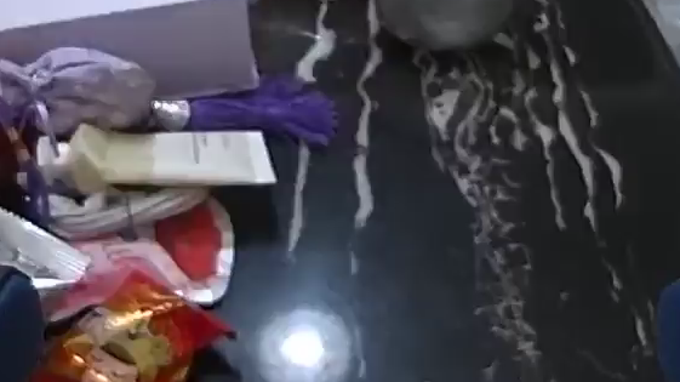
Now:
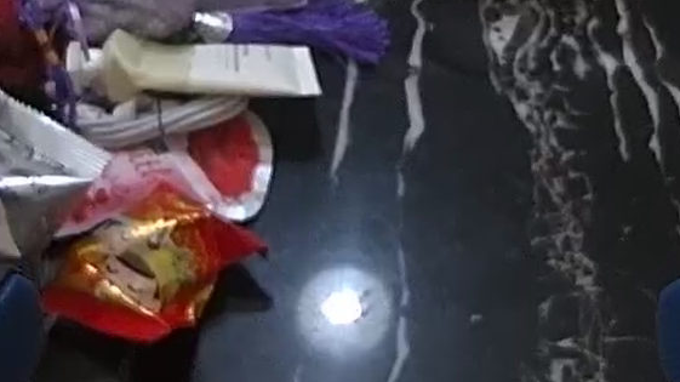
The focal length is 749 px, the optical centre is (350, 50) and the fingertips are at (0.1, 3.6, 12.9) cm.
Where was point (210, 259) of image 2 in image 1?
[184, 344]
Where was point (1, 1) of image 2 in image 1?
out of view
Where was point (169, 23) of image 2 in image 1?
[130, 115]
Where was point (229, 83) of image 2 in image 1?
[190, 174]
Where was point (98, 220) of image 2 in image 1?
[79, 307]
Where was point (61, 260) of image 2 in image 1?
[49, 345]
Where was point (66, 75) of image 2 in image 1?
[37, 169]
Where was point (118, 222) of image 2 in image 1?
[98, 313]
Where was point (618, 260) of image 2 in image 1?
[556, 324]
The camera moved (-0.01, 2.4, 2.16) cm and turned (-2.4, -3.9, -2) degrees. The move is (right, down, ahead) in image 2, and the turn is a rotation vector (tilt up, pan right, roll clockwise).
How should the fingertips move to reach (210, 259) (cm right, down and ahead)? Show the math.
In image 1: (184, 344)
Lens distortion: too large to triangulate
Depth by eye: about 23.1 cm
Right of the camera: about -4.5 cm
Down from the camera: about 6.7 cm
Offset = (right, down, depth) - fingertips = (-4.5, 6.7, 23.1) - (0.1, 3.6, 12.9) = (-4.6, 3.1, 10.2) cm
Between the fingers? no
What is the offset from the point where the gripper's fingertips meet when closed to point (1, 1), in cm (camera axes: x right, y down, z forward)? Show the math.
In image 1: out of view, so can't triangulate
Depth by eye: about 30.1 cm
Right of the camera: about -15.2 cm
Down from the camera: about -2.1 cm
Offset = (right, down, depth) - fingertips = (-15.2, -2.1, 30.1) - (0.1, 3.6, 12.9) = (-15.3, -5.7, 17.2) cm
Between the fingers? no
